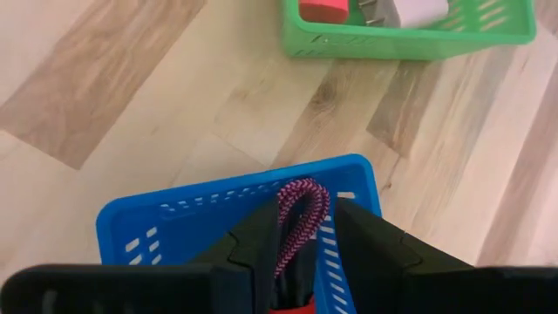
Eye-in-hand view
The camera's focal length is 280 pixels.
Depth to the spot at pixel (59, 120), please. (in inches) The spot at pixel (59, 120) sits about 5.8 inches away.
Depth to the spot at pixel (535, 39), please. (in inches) The spot at pixel (535, 39) sits about 10.0 inches away.
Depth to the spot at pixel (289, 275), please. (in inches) The spot at pixel (289, 275) sits about 5.6 inches away.
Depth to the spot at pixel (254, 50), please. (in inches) The spot at pixel (254, 50) sits about 7.1 inches away.
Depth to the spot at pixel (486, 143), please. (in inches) The spot at pixel (486, 143) sits about 9.0 inches away.
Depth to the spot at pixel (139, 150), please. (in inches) The spot at pixel (139, 150) sits about 6.2 inches away.
